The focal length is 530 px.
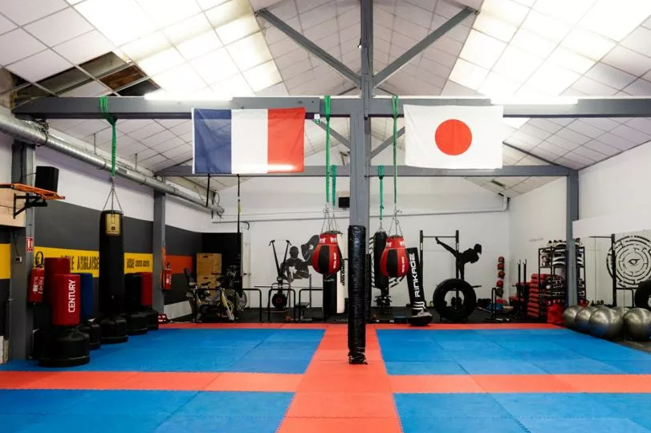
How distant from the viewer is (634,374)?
6.00 meters

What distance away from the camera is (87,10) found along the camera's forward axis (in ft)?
18.4

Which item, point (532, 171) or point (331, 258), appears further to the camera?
point (532, 171)

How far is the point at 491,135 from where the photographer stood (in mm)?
6250

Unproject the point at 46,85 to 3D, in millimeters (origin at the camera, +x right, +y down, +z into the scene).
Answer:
(-3386, -1596, 6667)

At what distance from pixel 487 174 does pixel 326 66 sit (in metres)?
4.07

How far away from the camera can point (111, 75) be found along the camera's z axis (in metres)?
7.04

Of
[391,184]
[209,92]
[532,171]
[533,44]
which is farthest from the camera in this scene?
[391,184]

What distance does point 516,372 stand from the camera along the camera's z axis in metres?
6.13

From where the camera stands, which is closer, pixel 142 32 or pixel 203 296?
pixel 142 32

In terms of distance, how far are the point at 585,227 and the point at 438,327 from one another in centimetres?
349

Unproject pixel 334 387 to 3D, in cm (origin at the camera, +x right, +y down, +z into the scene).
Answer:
(9, 174, 544)

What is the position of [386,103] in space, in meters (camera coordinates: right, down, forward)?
(0.78, -1.44, 6.78)

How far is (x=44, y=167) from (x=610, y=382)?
6.98m

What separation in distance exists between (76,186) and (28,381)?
151 inches

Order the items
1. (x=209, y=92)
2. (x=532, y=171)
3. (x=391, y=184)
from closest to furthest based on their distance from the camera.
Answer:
1. (x=209, y=92)
2. (x=532, y=171)
3. (x=391, y=184)

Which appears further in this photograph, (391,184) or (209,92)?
(391,184)

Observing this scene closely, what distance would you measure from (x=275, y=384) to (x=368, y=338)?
11.6 feet

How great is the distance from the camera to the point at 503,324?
1093 centimetres

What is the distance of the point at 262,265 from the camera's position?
15123 mm

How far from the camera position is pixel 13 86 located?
21.2 ft

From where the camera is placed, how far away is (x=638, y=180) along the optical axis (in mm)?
8654

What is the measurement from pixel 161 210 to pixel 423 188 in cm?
726
